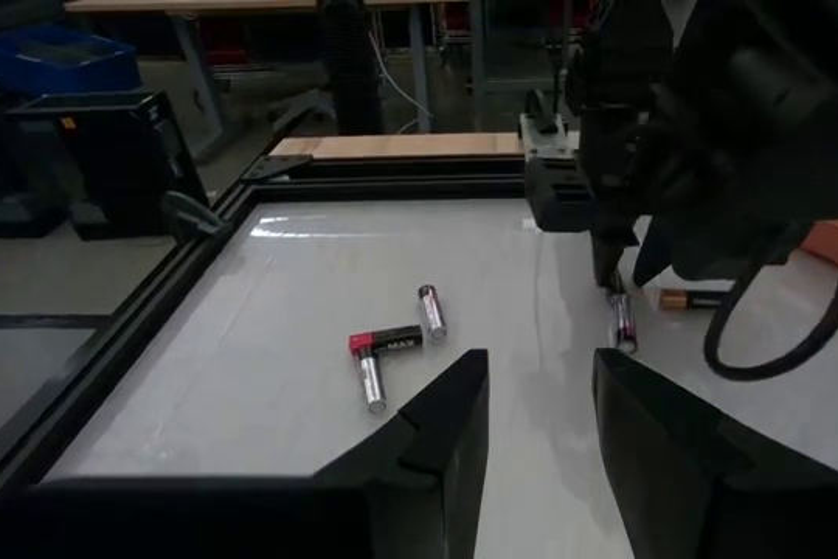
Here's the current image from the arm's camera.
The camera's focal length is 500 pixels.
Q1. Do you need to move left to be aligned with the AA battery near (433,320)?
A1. Yes.

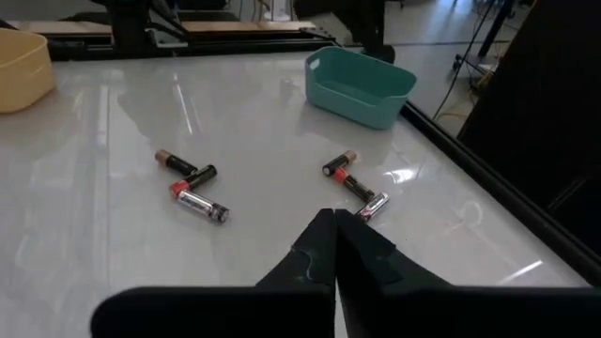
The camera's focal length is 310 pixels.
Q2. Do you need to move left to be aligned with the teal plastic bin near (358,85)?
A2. No.

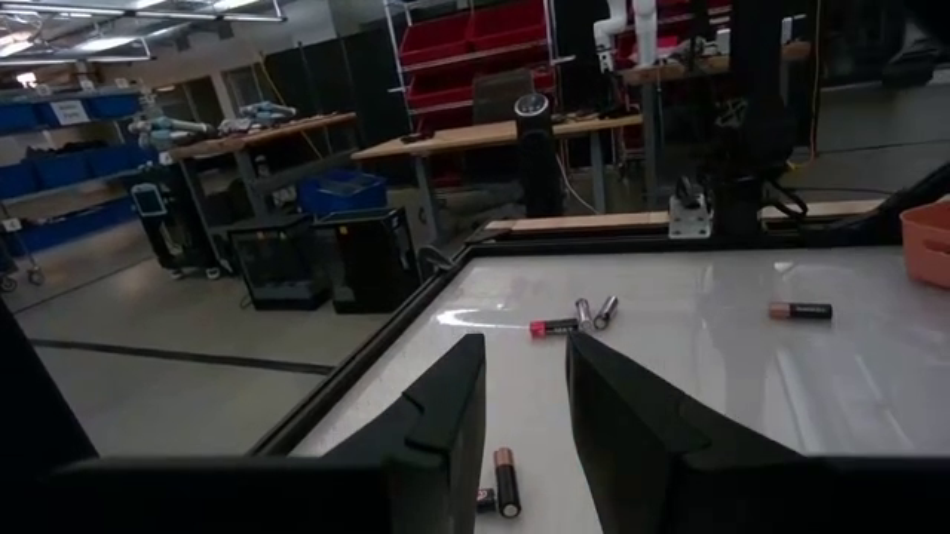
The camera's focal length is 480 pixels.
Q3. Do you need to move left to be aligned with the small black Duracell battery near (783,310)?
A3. No.

